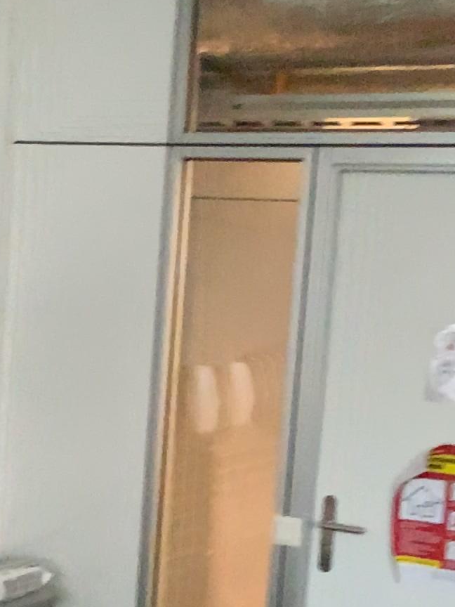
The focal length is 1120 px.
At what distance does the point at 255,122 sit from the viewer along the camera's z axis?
3.90 m

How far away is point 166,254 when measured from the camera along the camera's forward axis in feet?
11.5

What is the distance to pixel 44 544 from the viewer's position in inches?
142

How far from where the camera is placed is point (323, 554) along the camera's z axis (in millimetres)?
3280

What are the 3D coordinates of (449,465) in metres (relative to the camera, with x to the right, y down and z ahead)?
(0.63, 0.45, 3.15)

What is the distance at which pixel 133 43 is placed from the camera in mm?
3524

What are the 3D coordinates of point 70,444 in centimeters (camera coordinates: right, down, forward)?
(-51, 45, 358)

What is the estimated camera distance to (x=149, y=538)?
352 centimetres

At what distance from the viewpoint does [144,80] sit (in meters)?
3.50

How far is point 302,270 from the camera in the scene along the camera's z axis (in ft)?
10.9

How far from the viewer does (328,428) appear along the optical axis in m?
3.29
